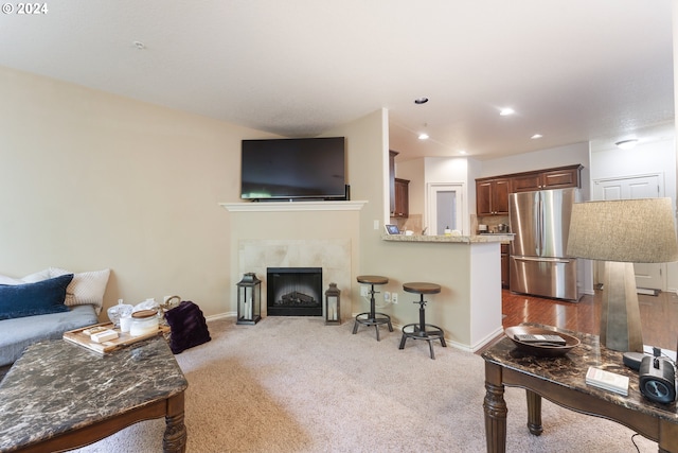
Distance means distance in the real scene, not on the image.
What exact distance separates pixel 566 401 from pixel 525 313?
330 cm

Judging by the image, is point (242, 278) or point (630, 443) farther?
point (242, 278)

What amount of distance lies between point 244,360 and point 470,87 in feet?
11.3

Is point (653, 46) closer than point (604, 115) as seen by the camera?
Yes

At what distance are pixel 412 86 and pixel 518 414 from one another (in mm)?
2859

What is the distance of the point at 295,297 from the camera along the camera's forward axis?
3818mm

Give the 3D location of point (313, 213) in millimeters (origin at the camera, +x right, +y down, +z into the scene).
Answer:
(-352, -172, 3791)

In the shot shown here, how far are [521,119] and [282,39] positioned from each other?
3291 mm

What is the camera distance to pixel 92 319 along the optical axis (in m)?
2.24

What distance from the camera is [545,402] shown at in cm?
180

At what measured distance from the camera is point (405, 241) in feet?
10.4

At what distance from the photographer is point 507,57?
240 cm

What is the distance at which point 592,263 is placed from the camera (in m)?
4.93

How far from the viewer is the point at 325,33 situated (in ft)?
6.86

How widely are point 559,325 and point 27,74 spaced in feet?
20.0

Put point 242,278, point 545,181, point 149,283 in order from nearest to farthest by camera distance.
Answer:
point 149,283 < point 242,278 < point 545,181

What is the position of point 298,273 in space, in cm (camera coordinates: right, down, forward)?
(-55, 63, 379)

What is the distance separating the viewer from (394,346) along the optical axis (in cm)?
272

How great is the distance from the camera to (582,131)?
420 cm

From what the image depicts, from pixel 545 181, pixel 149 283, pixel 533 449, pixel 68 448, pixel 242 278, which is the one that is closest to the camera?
pixel 68 448

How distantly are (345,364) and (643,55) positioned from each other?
3625mm

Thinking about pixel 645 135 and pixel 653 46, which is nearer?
pixel 653 46

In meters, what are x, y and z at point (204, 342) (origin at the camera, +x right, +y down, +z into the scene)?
(-1.37, 1.18, 2.85)
